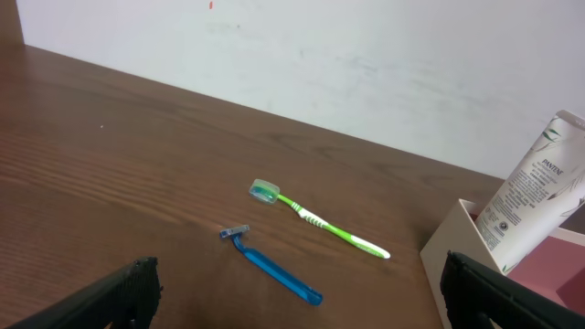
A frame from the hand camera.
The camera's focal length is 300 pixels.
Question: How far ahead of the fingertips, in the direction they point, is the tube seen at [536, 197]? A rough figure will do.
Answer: 5 in along the approach axis.

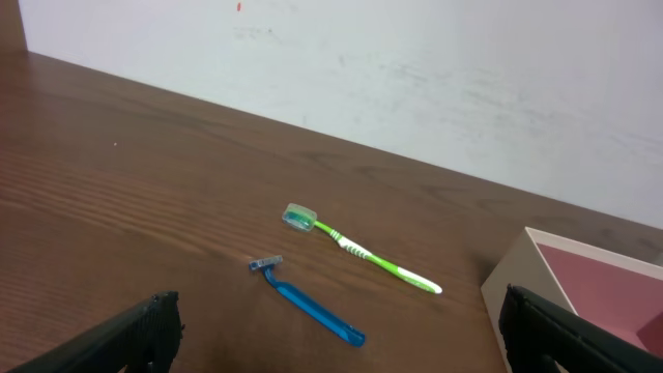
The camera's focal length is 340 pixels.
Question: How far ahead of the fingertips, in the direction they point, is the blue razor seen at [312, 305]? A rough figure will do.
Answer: 6 in along the approach axis.

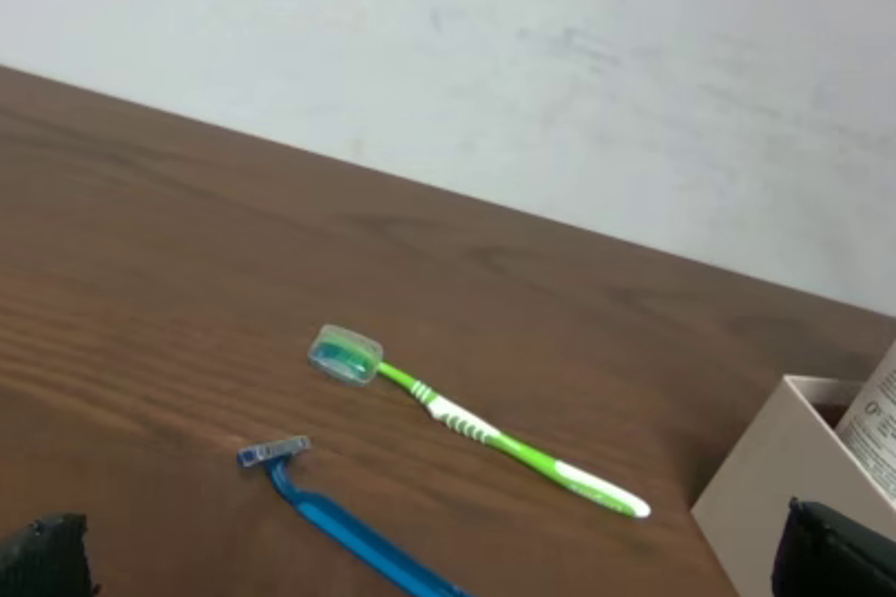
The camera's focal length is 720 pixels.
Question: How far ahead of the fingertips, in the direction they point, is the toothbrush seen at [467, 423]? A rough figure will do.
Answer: 9 in along the approach axis.

